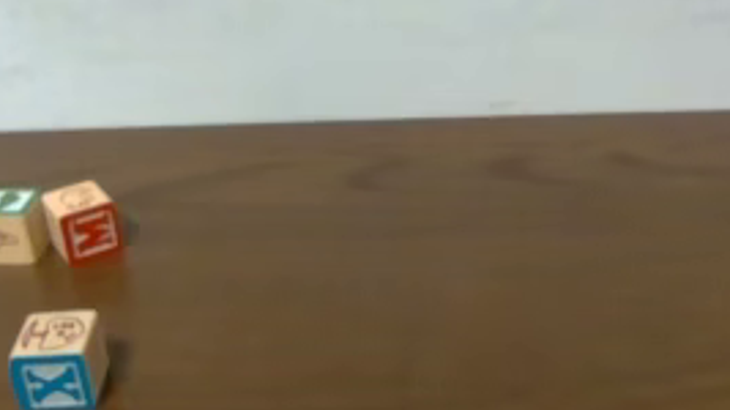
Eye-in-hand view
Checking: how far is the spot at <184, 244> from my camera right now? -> 0.476 m
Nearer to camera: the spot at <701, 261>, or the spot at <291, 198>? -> the spot at <701, 261>
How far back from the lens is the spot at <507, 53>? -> 0.592 m
